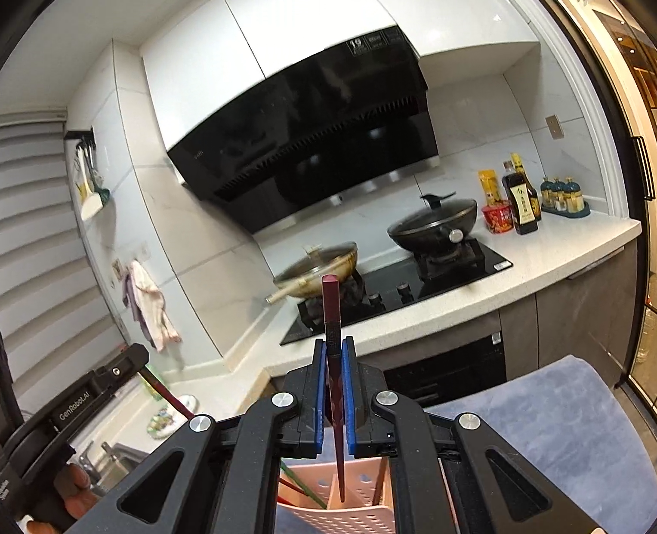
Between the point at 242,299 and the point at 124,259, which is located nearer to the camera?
the point at 124,259

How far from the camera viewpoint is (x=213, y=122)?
0.734 m

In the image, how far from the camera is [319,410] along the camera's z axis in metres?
0.074

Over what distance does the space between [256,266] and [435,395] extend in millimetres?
916

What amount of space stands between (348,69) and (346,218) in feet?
2.143

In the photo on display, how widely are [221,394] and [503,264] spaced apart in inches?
35.18

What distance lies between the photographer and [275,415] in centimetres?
6.7

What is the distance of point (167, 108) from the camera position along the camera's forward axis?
0.757m

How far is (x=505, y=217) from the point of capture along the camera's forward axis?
85.5 cm

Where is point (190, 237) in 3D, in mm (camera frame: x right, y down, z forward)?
(-482, -108, 840)

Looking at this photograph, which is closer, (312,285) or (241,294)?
(312,285)

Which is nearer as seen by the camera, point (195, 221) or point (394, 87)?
point (394, 87)

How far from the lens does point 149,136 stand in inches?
29.32

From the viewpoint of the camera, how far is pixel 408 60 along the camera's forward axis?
599 mm

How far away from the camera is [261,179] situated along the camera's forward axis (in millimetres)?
990

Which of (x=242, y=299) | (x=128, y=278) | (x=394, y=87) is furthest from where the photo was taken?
(x=242, y=299)

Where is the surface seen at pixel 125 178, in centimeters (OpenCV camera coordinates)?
(-67.7, -30.7, 66.5)

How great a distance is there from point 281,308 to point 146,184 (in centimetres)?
80.0

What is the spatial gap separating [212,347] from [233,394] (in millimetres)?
198

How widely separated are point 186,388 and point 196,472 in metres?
0.967

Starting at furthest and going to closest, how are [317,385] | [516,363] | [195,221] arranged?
1. [195,221]
2. [516,363]
3. [317,385]

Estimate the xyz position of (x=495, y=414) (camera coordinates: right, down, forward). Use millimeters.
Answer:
(271, 236, 321)

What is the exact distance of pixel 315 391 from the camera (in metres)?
0.082
